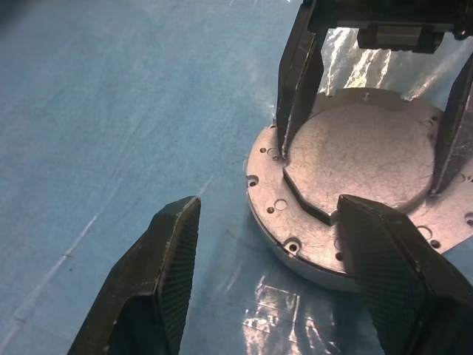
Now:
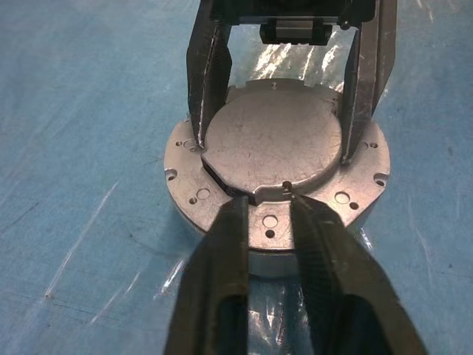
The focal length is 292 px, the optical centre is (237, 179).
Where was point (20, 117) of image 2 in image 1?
[114, 118]
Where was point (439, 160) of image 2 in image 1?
out of view
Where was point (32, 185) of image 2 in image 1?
[133, 181]
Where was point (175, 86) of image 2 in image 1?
[254, 86]
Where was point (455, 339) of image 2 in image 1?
out of view
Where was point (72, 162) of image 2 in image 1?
[165, 160]
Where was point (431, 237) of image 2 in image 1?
out of view
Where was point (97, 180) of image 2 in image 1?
[191, 178]
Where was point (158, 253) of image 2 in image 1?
[253, 248]
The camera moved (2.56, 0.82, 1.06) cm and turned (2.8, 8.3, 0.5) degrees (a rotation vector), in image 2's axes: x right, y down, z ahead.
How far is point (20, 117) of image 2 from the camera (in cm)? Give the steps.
In image 1: (114, 118)
Lens distortion: too large to triangulate
Depth ≈ 20.5 cm
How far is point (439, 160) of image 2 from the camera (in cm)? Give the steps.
In image 1: out of view, so can't triangulate
Depth ≈ 16.4 cm
